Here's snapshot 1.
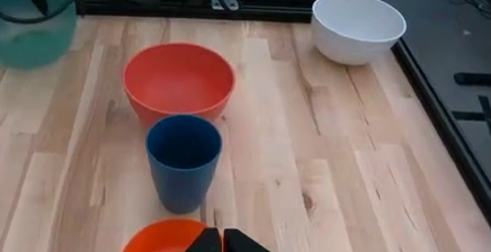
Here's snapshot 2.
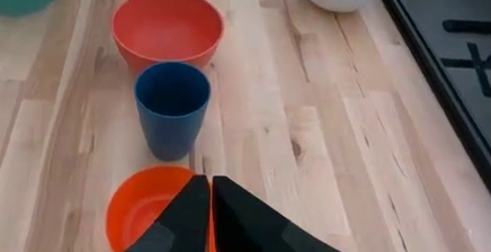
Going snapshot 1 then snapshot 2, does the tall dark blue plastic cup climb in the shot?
yes
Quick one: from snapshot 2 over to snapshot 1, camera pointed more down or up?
up
